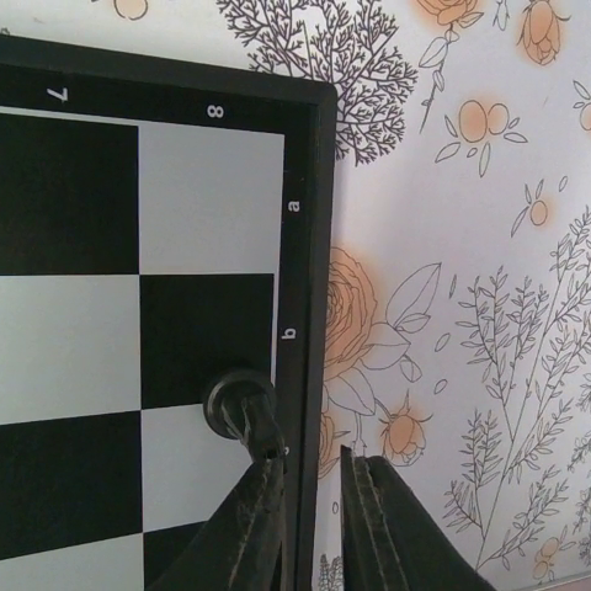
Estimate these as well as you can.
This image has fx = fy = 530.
**Question:** Tell me how to nudge the arm so it's aiming right at the board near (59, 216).
A. left by 5.5 centimetres and up by 4.1 centimetres
B. right by 5.5 centimetres and down by 4.1 centimetres
C. left by 5.5 centimetres and down by 4.1 centimetres
D. right by 5.5 centimetres and up by 4.1 centimetres
**Answer:** A

**Question:** What's the remaining forward stroke to the board?
A. 8.3 centimetres
B. 3.2 centimetres
C. 5.2 centimetres
D. 13.4 centimetres
**Answer:** B

